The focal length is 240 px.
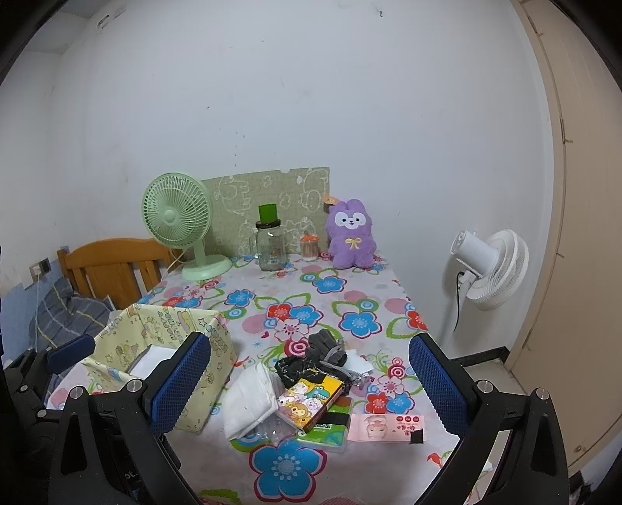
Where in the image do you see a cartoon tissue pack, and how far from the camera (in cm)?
(311, 396), 23.6 cm

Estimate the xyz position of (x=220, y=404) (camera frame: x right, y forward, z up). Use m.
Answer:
(-0.121, 0.274, -0.190)

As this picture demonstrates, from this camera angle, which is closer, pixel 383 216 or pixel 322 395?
pixel 322 395

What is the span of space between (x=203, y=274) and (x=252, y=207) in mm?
270

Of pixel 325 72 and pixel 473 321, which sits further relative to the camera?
pixel 473 321

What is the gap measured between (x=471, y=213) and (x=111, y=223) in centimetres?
146.8

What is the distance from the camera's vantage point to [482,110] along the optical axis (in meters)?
0.569

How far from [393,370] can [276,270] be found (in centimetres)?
45.0

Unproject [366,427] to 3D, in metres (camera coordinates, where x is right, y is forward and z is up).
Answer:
(0.068, 0.228, -0.188)

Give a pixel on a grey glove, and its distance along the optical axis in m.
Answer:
(327,346), 0.326 m

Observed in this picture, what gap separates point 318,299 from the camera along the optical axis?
52.5cm

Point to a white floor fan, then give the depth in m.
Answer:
[490,268], 0.594 m

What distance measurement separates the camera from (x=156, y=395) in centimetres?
6.1

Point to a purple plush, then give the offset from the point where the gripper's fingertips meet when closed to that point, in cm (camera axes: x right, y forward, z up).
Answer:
(350, 233), offset (11.4, 52.6, 12.7)

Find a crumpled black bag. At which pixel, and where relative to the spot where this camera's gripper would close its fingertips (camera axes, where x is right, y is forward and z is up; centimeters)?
(296, 367), offset (-1.8, 17.5, -10.1)

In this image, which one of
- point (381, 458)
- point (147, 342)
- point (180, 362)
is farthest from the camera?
point (147, 342)

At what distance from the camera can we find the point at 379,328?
41.3 centimetres

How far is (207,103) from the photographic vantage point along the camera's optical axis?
61.1cm

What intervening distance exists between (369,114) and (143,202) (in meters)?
0.719

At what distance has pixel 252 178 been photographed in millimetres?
722

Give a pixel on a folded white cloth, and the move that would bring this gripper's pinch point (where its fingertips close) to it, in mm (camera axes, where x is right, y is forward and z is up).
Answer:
(249, 400), offset (-68, 103, -114)

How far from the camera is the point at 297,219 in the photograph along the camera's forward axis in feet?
2.528

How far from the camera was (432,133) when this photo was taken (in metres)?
0.633
